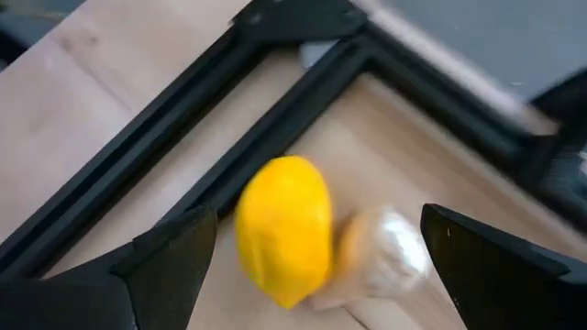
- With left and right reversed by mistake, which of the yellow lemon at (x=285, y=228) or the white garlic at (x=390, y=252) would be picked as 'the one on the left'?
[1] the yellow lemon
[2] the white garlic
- [2] the white garlic
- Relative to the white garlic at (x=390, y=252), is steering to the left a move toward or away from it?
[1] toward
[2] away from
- [2] away from
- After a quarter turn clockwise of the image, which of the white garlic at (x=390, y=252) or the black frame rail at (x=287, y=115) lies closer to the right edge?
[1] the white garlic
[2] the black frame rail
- [2] the black frame rail
